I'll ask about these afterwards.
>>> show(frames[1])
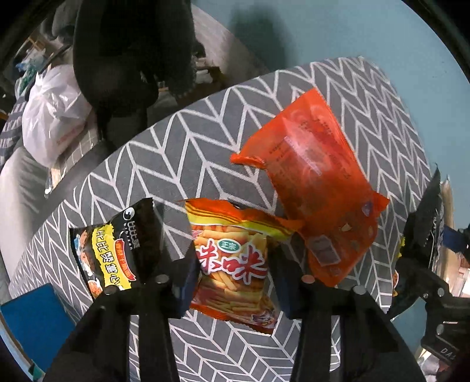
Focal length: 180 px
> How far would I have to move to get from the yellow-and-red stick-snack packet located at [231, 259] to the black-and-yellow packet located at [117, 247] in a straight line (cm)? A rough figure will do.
~8cm.
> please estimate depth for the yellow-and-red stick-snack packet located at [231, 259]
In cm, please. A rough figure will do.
~9cm.
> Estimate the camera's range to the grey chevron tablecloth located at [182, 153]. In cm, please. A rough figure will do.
~13cm.
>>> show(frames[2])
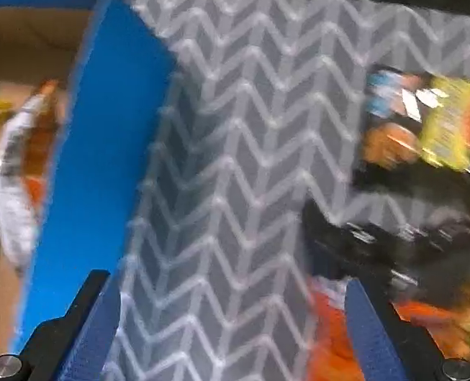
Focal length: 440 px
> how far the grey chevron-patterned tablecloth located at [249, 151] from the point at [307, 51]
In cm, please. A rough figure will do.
~8cm.
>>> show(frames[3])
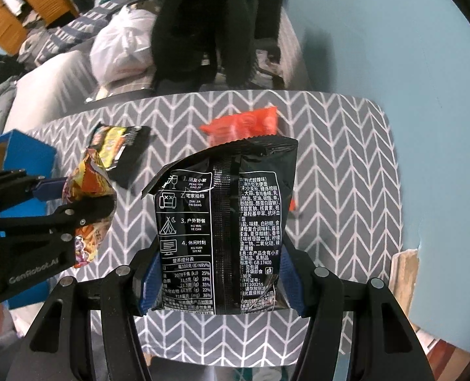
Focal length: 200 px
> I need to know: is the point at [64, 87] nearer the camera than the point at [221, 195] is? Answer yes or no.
No.
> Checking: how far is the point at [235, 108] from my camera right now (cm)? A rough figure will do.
~24cm.
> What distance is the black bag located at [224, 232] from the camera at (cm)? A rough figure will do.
~10cm.
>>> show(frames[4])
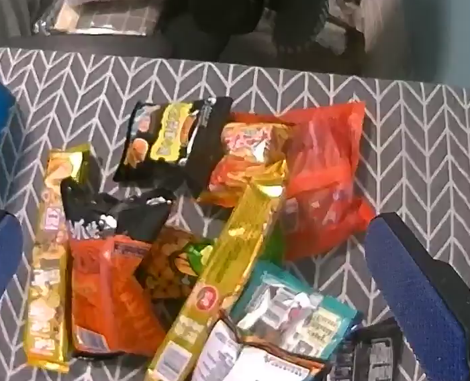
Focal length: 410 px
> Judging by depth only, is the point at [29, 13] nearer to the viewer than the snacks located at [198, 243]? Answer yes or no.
No.
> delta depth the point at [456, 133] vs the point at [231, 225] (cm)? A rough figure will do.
~9cm.
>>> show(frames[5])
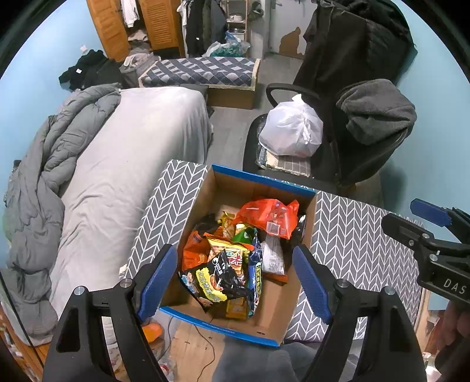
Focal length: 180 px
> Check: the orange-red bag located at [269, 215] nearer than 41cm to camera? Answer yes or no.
Yes.
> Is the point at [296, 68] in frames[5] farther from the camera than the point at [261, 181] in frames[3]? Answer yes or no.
Yes.
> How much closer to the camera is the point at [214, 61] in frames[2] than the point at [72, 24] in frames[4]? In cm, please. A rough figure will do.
32cm.
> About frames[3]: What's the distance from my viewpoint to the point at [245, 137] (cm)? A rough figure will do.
~21cm.
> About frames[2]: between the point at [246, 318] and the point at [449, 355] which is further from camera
The point at [246, 318].
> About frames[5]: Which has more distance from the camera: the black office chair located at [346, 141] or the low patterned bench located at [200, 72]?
The low patterned bench.
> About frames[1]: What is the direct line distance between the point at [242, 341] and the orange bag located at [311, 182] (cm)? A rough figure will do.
~16cm.
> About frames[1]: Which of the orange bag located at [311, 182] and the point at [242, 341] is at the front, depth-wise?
The orange bag located at [311, 182].
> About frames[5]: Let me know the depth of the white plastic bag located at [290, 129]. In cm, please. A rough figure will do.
~60cm.
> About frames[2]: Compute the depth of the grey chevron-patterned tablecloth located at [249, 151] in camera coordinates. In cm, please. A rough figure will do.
~30cm.
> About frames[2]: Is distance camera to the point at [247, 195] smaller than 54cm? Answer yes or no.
Yes.
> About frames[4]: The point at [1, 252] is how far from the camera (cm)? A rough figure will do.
~9cm.
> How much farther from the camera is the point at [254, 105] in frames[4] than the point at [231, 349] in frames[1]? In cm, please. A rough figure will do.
26cm.
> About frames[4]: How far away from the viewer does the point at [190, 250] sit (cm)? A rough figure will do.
~33cm.
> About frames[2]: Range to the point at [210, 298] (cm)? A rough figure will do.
~29cm.
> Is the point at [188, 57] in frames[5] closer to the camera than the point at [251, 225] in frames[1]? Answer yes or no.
No.
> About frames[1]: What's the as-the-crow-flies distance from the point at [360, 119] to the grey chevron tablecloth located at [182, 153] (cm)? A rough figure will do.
~18cm.
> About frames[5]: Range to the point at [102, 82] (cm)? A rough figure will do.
~101cm.
